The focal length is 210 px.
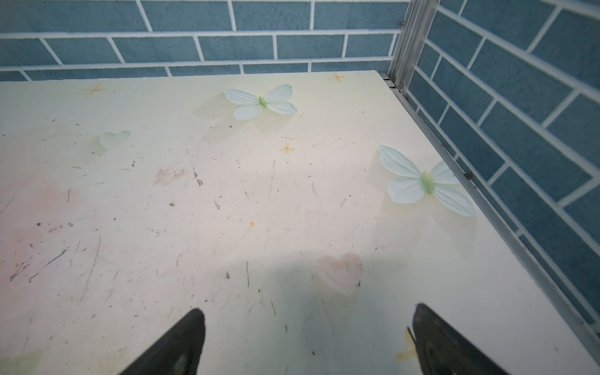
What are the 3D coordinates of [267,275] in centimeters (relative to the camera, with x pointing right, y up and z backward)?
(-2.9, -5.8, -16.4)

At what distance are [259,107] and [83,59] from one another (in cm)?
30.0

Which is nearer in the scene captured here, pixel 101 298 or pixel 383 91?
pixel 101 298

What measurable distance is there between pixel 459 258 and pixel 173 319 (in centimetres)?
22.6

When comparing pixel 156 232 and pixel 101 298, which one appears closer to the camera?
pixel 101 298

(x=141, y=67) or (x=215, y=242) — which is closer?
(x=215, y=242)

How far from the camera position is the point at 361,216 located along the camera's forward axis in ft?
0.658

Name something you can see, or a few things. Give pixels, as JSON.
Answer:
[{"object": "metal rail", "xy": [487, 207]}]

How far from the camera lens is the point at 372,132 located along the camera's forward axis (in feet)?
0.919

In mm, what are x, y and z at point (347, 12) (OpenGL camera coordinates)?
(69, 276, -342)

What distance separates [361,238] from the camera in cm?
18.7

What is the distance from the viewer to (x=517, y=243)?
19.4cm

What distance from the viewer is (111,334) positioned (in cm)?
13.8

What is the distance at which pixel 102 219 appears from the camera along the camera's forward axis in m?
0.187

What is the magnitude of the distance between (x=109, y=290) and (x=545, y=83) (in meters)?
0.422

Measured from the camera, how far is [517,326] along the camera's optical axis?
0.495 feet

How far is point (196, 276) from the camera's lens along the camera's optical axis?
0.530 ft
